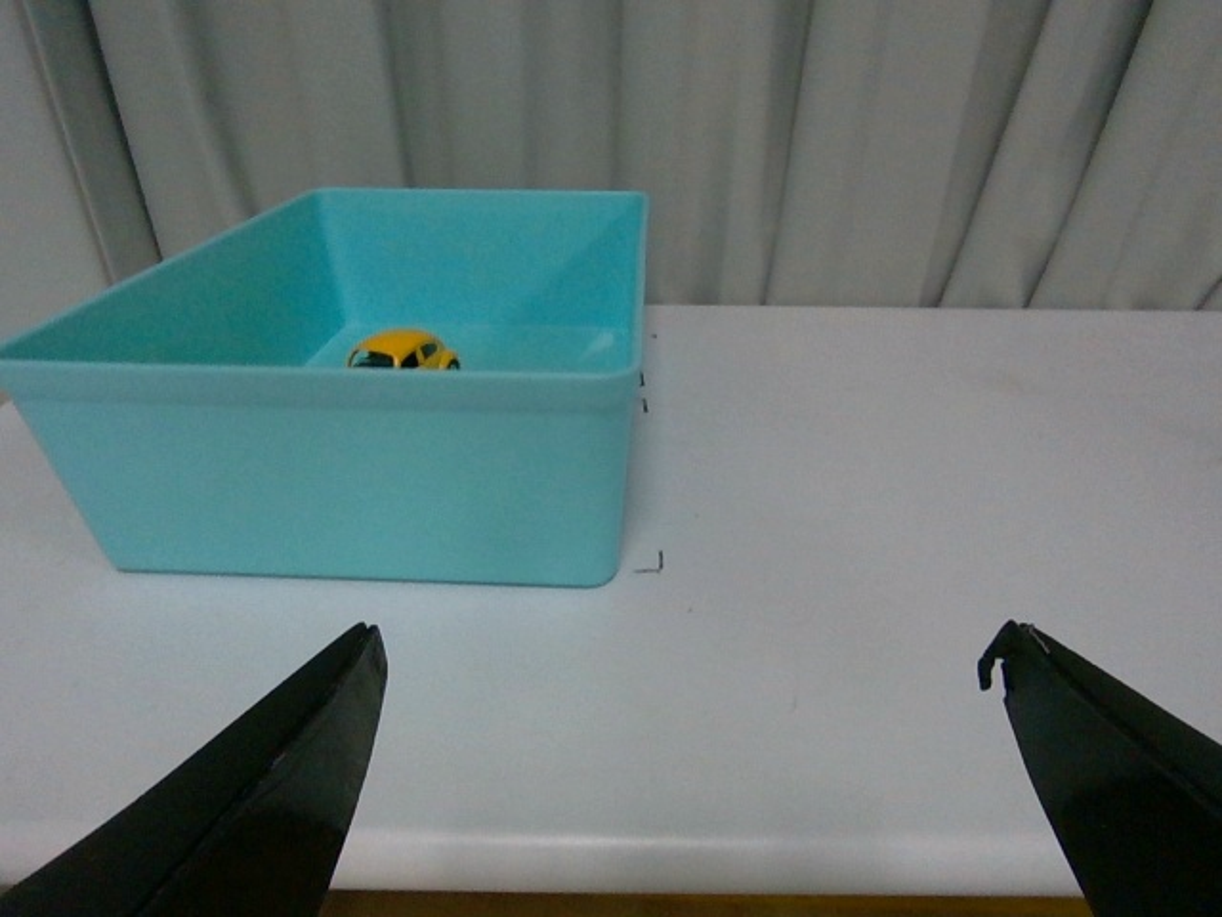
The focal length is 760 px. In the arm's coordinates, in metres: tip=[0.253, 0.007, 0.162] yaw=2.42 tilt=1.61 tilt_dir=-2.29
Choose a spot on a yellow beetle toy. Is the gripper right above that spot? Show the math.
Yellow beetle toy: pixel (403, 352)
Where the gripper would land: below the image
Gap right in the image ≈ -0.140 m
Gap up in the image ≈ 0.386 m
Image right, in the arm's axes = (cos(yaw), sin(yaw)) = (cos(2.42), sin(2.42)) = (-0.751, 0.661)
Image up, in the arm's axes = (-sin(yaw), cos(yaw)) = (-0.661, -0.751)
Move = gap right · image right + gap up · image up = -0.140 · (-0.751, 0.661) + 0.386 · (-0.661, -0.751) = (-0.150, -0.382) m
Target = tip + move = (0.253, 0.007) + (-0.150, -0.382) = (0.103, -0.375) m
Distance to move = √((-0.150)² + (-0.382)²) = 0.410 m
Lined up (within 0.02 m)? 0.410 ≥ 0.02, so no
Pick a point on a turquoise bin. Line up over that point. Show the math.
Turquoise bin: pixel (365, 469)
Where the gripper would land: below the image
Gap right in the image ≈ -0.104 m
Gap up in the image ≈ 0.187 m
Image right, in the arm's axes = (cos(yaw), sin(yaw)) = (cos(2.42), sin(2.42)) = (-0.751, 0.661)
Image up, in the arm's axes = (-sin(yaw), cos(yaw)) = (-0.661, -0.751)
Move = gap right · image right + gap up · image up = -0.104 · (-0.751, 0.661) + 0.187 · (-0.661, -0.751) = (-0.046, -0.209) m
Target = tip + move = (0.253, 0.007) + (-0.046, -0.209) = (0.207, -0.202) m
Distance to move = √((-0.046)² + (-0.209)²) = 0.214 m
Lined up to begin with (within 0.02 m)? 0.214 ≥ 0.02, so no
